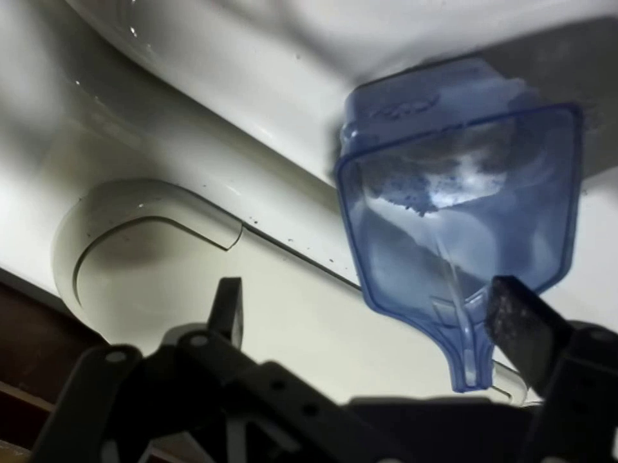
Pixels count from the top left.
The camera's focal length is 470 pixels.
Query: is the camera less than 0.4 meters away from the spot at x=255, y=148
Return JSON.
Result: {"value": true}
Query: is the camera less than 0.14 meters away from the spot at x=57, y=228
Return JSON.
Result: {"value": false}
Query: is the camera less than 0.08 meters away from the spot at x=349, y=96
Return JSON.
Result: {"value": false}
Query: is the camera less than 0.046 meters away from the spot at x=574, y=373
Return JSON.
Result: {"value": false}
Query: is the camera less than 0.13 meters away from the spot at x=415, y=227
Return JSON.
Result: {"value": false}
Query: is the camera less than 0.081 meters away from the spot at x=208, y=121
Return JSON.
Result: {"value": false}
